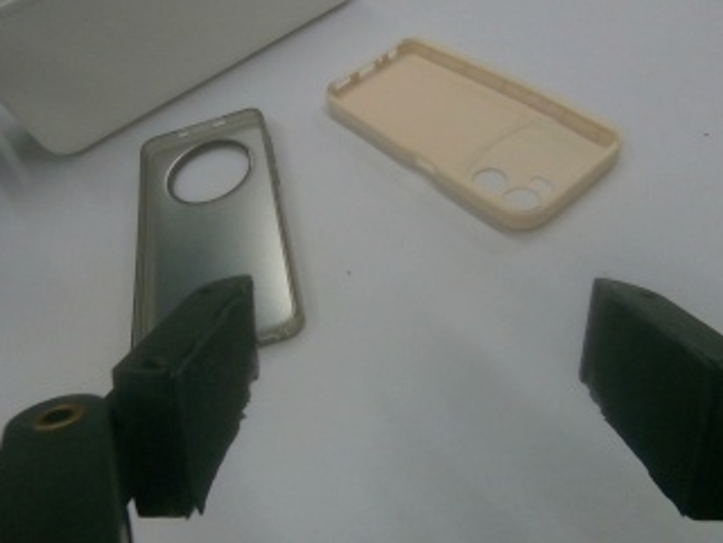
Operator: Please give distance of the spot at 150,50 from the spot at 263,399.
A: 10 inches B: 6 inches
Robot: A
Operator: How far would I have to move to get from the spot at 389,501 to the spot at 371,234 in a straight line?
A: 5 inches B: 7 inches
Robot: A
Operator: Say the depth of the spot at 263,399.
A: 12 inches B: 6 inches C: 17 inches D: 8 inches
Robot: D
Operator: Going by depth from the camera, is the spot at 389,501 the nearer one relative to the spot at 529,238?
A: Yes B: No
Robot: A
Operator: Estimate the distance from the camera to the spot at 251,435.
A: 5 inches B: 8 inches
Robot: B
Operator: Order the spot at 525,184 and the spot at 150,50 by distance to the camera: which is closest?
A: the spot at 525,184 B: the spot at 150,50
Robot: A
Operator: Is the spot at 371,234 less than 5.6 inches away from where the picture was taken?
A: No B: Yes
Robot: A
